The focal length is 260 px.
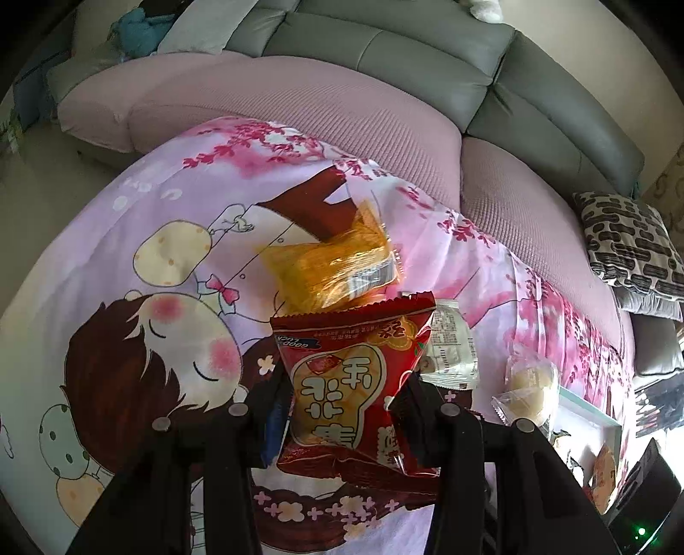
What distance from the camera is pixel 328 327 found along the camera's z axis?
10.3 cm

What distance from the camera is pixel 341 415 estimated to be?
8.4 centimetres

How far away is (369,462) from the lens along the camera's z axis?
0.08 metres

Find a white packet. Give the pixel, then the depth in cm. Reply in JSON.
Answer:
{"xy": [449, 349], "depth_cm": 18.9}

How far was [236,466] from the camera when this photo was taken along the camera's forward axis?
0.05m

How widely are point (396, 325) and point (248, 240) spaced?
14.6 cm

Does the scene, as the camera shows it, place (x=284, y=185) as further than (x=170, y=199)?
Yes

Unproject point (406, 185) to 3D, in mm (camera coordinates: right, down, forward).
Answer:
(83, -138, 307)

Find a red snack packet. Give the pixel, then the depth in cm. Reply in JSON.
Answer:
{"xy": [350, 384], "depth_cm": 8.8}

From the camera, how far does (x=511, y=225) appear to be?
0.38 m

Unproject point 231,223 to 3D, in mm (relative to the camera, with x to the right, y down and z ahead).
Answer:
(-90, -58, 199)

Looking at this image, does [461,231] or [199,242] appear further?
[461,231]

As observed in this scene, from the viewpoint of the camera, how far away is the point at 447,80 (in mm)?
571

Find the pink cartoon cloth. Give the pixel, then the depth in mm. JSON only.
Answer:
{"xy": [149, 265], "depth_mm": 163}

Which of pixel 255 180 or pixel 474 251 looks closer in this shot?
pixel 255 180

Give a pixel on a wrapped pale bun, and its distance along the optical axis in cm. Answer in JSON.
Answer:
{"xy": [529, 388], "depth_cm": 17.0}

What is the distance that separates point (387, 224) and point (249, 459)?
0.23 metres

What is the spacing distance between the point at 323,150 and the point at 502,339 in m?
0.31

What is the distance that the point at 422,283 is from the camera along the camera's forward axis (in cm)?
23.7

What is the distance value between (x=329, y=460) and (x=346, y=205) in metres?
0.22

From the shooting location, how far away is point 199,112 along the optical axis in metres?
0.35

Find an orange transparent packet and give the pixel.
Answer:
(329, 268)
